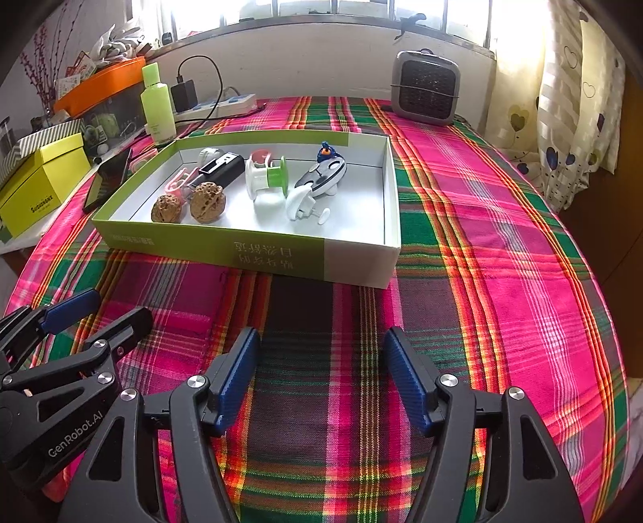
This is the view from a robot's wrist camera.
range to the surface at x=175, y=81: 0.438 m
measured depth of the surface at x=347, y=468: 0.084 m
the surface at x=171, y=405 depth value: 0.058 m
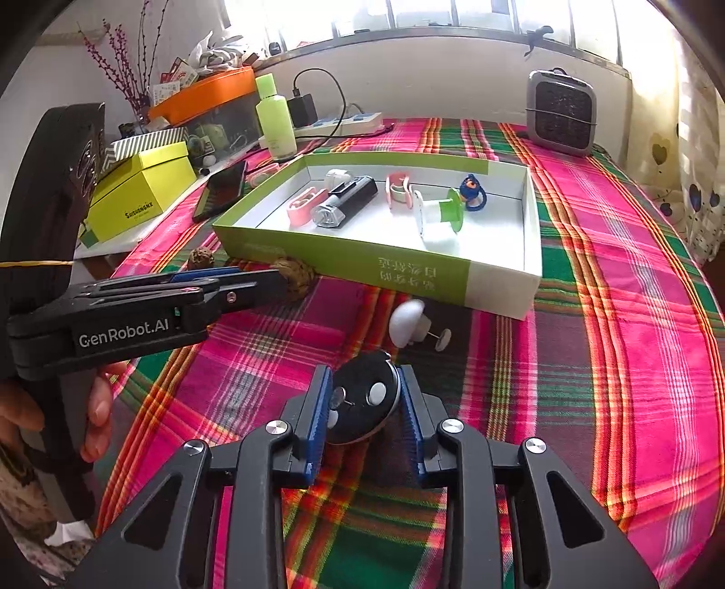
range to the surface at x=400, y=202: 0.237 m
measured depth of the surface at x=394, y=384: 0.104 m
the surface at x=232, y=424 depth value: 0.131 m
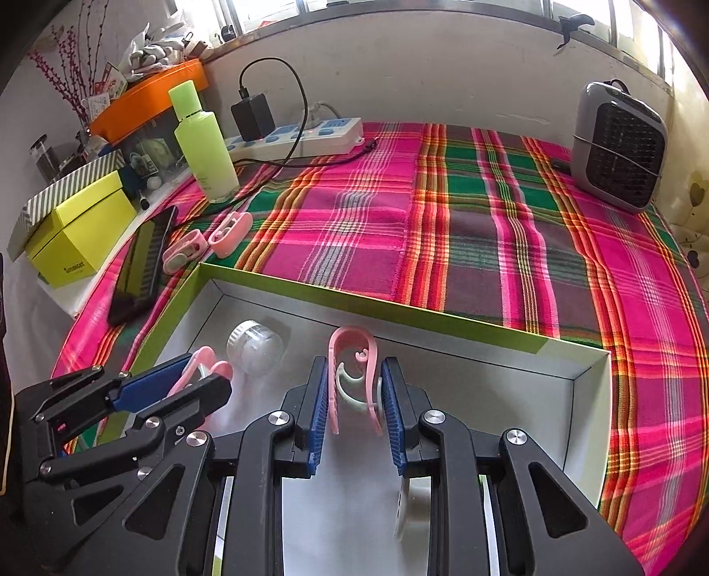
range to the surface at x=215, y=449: 0.066 m
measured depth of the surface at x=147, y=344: 0.130 m
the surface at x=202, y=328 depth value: 0.172 m
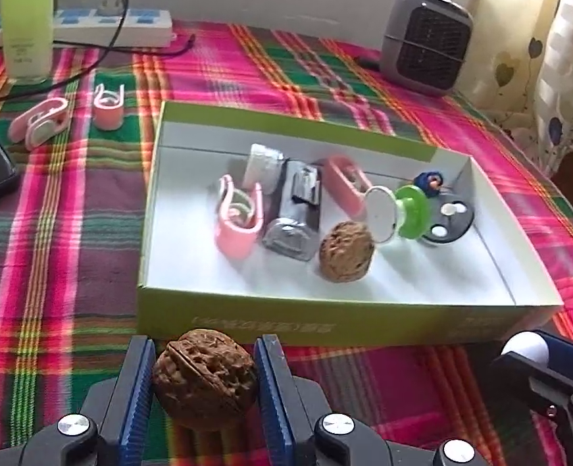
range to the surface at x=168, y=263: 0.189 m
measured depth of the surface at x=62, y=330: 0.148 m
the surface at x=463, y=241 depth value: 0.277 m
